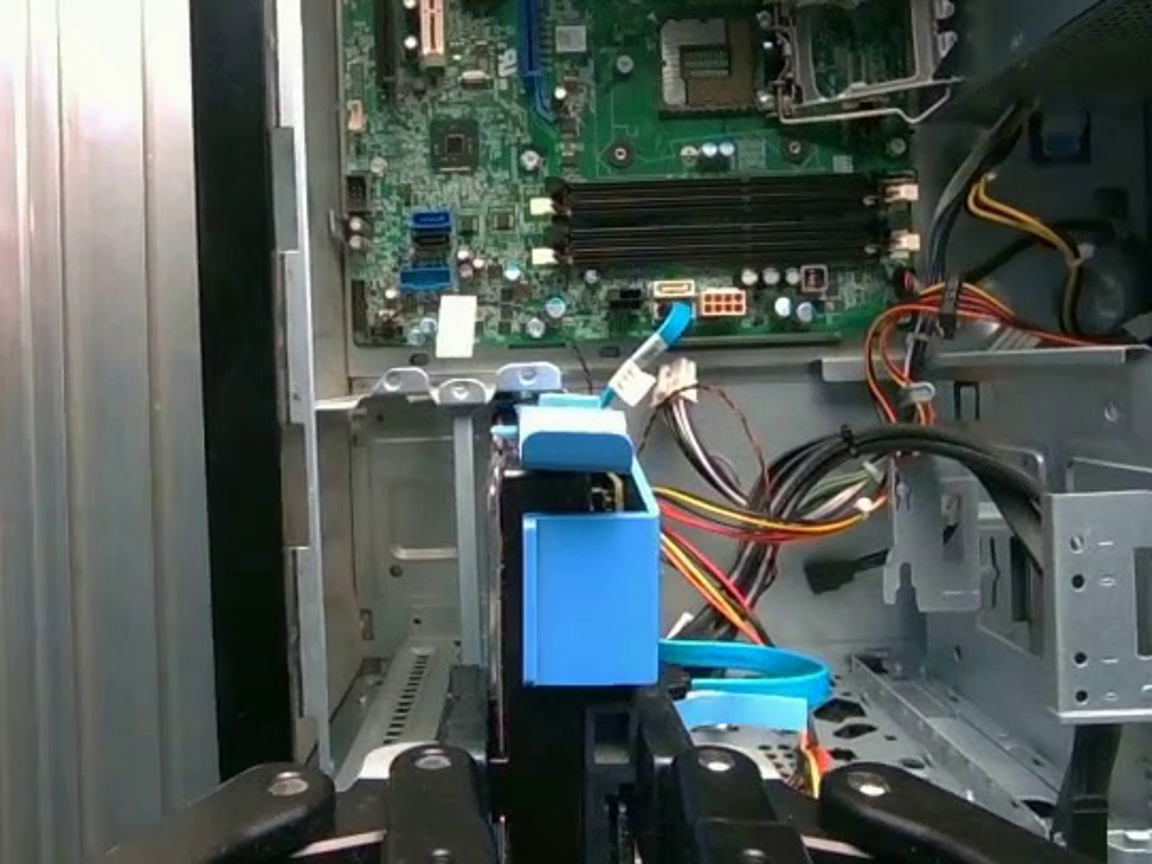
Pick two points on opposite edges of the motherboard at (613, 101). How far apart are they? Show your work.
Actual size ~ 24.6 cm
Endpoints: (346, 101), (937, 101)
Size in the image = 937 - 346 = 591 px
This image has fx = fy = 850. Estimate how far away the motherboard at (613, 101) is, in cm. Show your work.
Distance = focal length * actual size / size in the image = 850 * 24.6 / 591 = 35.4 cm
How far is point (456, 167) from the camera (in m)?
0.36
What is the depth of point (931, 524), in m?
0.32
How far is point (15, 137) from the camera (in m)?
0.39
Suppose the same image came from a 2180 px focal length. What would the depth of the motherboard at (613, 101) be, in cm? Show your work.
Distance = focal length * actual size / size in the image = 2180 * 24.6 / 591 = 90.7 cm
